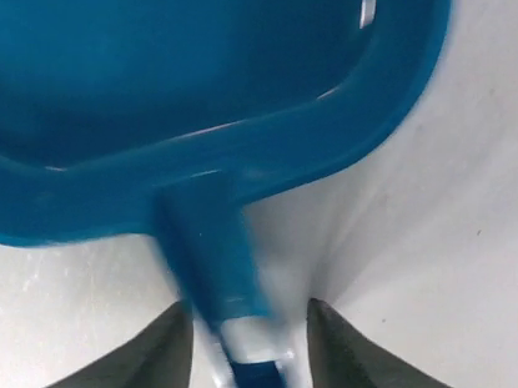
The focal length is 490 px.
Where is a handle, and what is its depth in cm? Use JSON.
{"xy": [201, 231], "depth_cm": 11.2}
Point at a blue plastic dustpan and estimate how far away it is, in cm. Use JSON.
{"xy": [51, 97], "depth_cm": 10.5}
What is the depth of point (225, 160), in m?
0.108
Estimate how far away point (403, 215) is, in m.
0.127
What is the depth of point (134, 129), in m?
0.110
